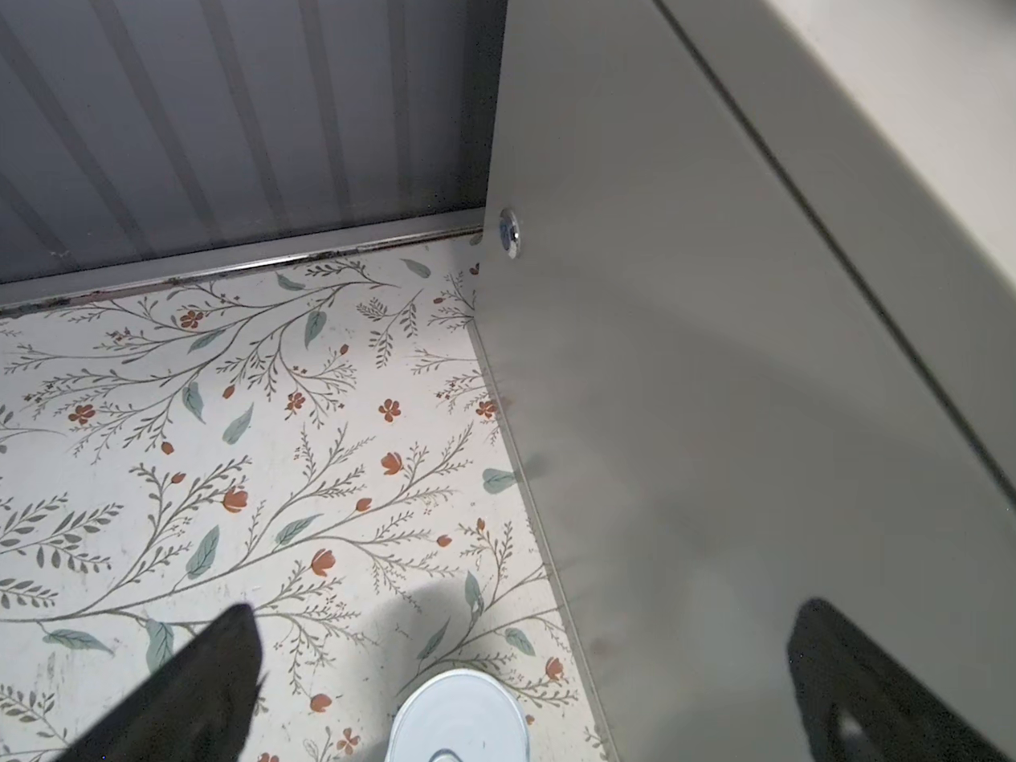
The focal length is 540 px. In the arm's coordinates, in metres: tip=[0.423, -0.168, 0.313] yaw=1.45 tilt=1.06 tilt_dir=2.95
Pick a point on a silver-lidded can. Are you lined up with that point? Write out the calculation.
Silver-lidded can: at (459, 733)
Where the gripper would land if lowered vertically: (464, 688)
Gap right in the image ≈ -0.002 m
Gap up in the image ≈ -0.018 m
Image right, in the arm's axes = (cos(yaw), sin(yaw)) = (cos(1.45), sin(1.45)) = (0.121, 0.993)
Image up, in the arm's axes = (-sin(yaw), cos(yaw)) = (-0.993, 0.121)
Move = gap right · image right + gap up · image up = -0.002 · (0.121, 0.993) + (-0.018) · (-0.993, 0.121) = (0.018, -0.004) m
New position = tip + move = (0.423, -0.168) + (0.018, -0.004) = (0.441, -0.172) m
Length of the move = √(0.018² + (-0.004)²) = 0.018 m
Lined up (within 0.02 m)? 0.018 < 0.02, so yes
